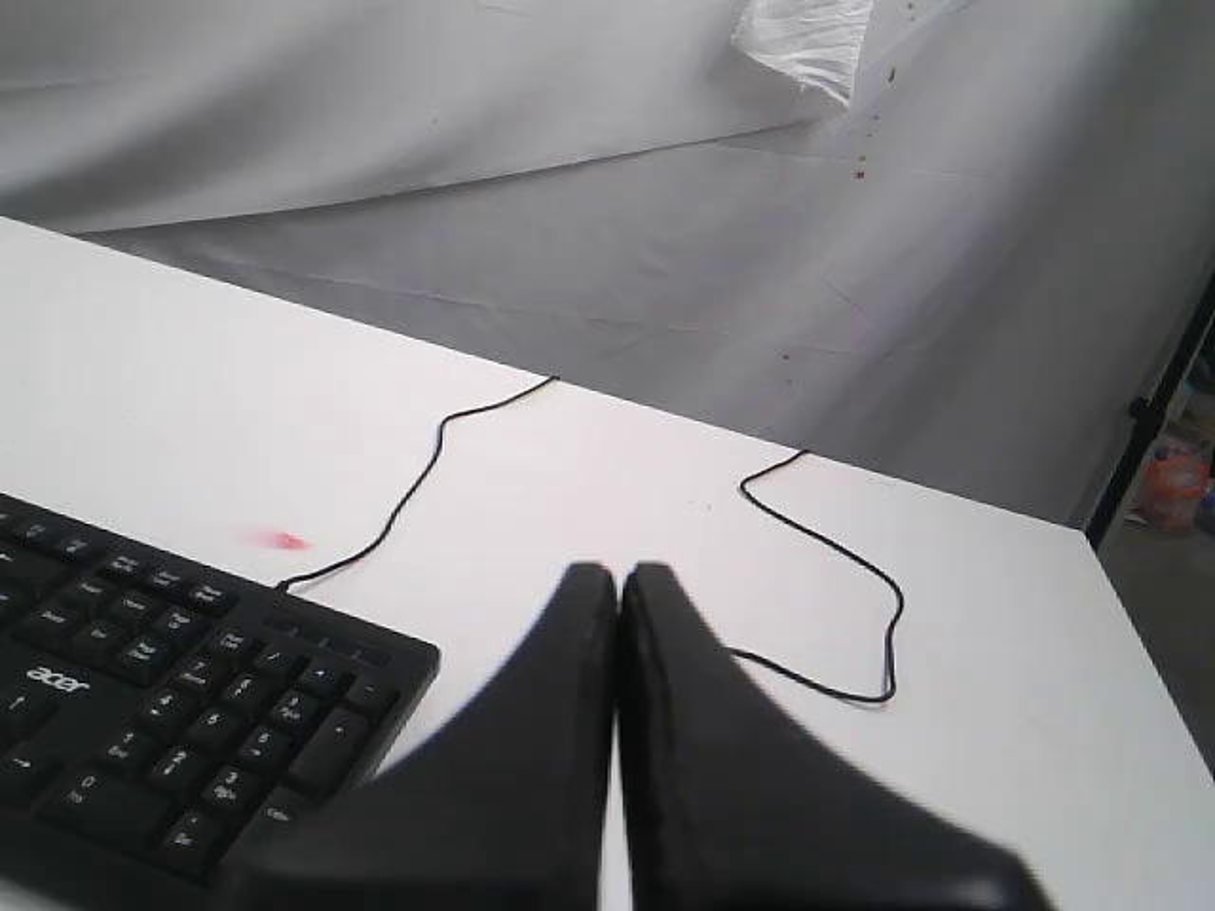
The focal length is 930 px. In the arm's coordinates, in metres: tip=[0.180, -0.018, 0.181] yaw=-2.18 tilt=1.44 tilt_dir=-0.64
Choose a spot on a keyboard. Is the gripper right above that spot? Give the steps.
Keyboard: pixel (171, 703)
Going straight down, the gripper lands: below the image
Offset right in the image ≈ -0.113 m
Offset up in the image ≈ 0.157 m
Image right, in the arm's axes = (cos(yaw), sin(yaw)) = (cos(-2.18), sin(-2.18)) = (-0.572, -0.820)
Image up, in the arm's axes = (-sin(yaw), cos(yaw)) = (0.820, -0.572)
Move = offset right · image right + offset up · image up = -0.113 · (-0.572, -0.820) + 0.157 · (0.820, -0.572) = (0.193, 0.003) m
New position = tip + move = (0.180, -0.018) + (0.193, 0.003) = (0.373, -0.015) m
Length of the move = √(0.193² + 0.003²) = 0.193 m
Lined up (within 0.02 m)? 0.193 ≥ 0.02, so no
